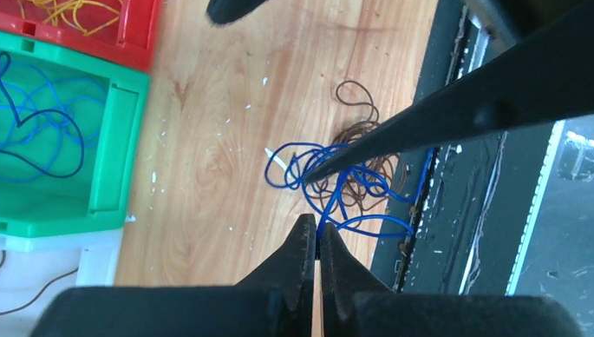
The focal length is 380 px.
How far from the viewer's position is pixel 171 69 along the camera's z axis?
318 mm

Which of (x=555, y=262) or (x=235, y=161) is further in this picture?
(x=555, y=262)

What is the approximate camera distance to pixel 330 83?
0.34 metres

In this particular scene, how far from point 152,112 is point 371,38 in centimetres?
20.1

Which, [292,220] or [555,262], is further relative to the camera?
[555,262]

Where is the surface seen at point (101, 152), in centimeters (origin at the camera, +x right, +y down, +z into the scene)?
(-13.9, -1.1, 27.6)

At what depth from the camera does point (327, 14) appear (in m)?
0.33

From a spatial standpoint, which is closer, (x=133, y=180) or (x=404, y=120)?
(x=404, y=120)

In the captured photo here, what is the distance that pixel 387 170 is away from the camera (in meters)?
0.35

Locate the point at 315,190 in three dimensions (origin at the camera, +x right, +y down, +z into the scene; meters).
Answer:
(0.017, 0.020, 0.343)

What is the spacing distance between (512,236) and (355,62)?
0.800 ft

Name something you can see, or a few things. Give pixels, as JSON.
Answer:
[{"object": "blue cable", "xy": [340, 184]}]

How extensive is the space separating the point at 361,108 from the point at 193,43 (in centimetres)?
15.4

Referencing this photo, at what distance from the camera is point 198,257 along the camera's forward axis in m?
0.34

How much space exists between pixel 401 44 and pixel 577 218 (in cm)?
27.2

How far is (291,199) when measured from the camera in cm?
34.4

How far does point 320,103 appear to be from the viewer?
0.34 m

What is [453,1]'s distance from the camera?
347mm
